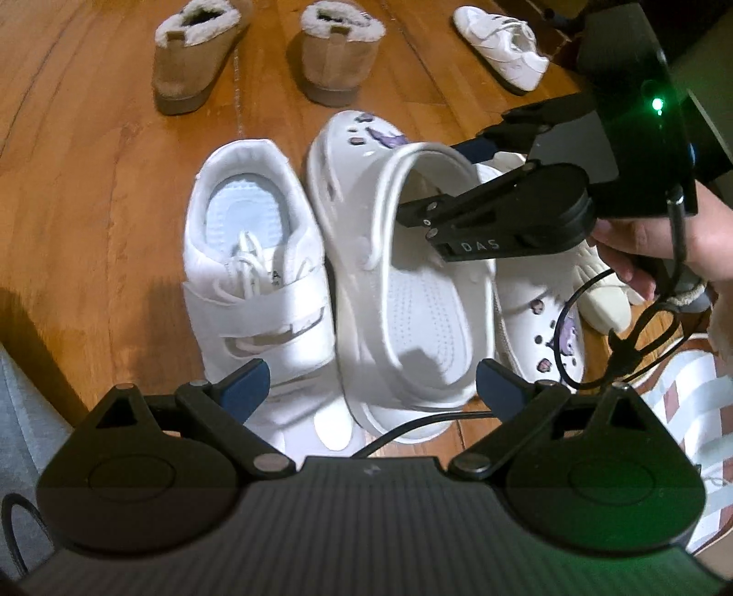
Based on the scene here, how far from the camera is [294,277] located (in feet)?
0.66

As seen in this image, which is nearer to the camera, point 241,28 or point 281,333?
point 281,333

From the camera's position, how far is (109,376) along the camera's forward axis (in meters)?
0.20

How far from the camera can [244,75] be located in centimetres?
32.4

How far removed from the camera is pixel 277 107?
323 millimetres

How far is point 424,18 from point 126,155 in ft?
1.85

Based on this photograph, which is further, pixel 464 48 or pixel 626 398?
pixel 464 48

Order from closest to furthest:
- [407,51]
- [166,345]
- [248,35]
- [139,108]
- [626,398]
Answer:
[626,398], [166,345], [139,108], [248,35], [407,51]

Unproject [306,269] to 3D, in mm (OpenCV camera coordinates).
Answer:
(-40, -11, 206)

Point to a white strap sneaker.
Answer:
(257,256)

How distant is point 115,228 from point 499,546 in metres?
0.33

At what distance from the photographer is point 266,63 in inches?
13.36

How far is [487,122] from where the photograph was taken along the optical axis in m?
0.43

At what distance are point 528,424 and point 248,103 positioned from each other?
37.6cm

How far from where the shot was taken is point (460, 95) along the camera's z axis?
42.9cm

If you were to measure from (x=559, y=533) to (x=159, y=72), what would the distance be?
0.40 metres

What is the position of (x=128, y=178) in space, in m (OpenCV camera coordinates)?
(-0.229, -0.103, 0.251)

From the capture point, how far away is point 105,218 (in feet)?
0.77

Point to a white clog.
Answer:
(412, 312)
